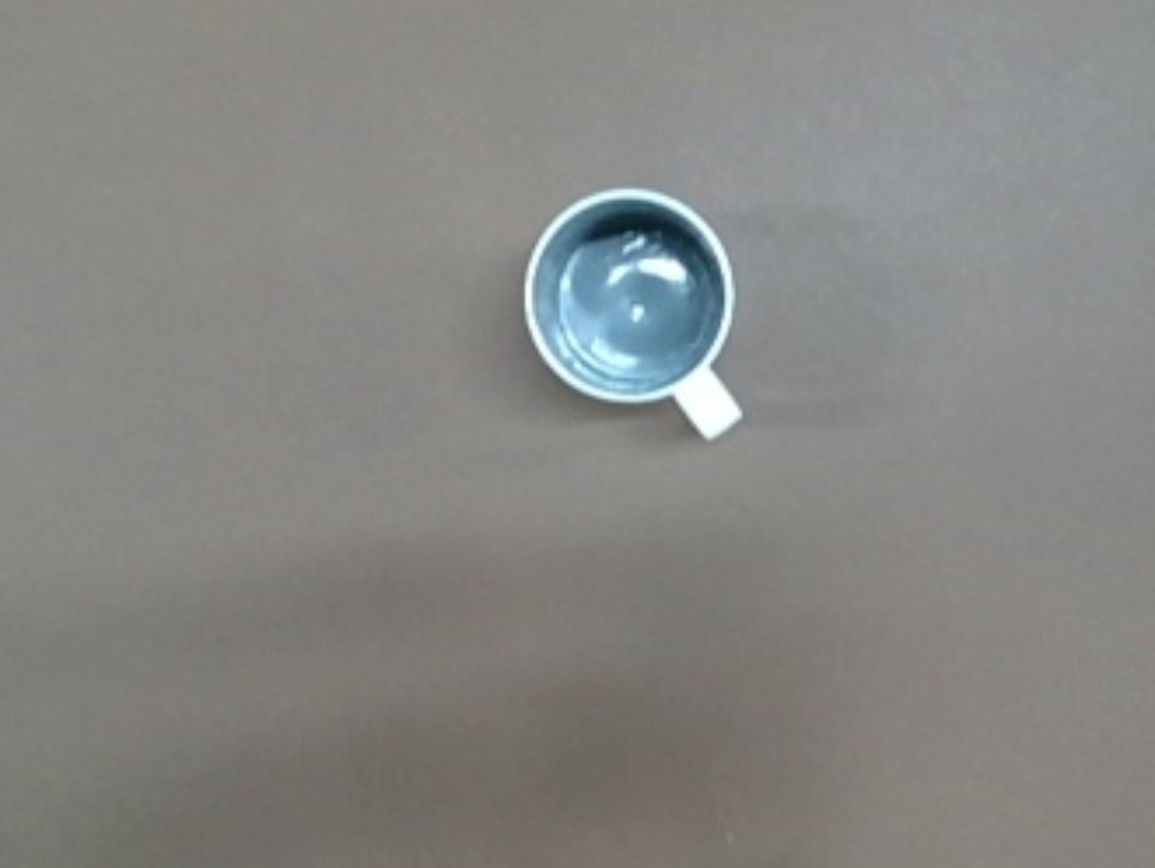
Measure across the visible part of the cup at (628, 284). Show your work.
Actual size ≈ 9.0 cm
Endpoints: (624, 190), (635, 399)
Size in the image = √((635 - 624)² + (399 - 190)²) = 209 px
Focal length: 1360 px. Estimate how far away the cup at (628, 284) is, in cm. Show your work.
Depth = focal length · actual size / size in the image = 1360 · 9.0 / 209 = 58.6 cm
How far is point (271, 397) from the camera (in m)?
0.636
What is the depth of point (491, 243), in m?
0.626
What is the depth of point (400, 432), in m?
0.636
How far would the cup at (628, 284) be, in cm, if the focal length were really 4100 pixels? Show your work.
Depth = focal length · actual size / size in the image = 4100 · 9.0 / 209 = 176.6 cm
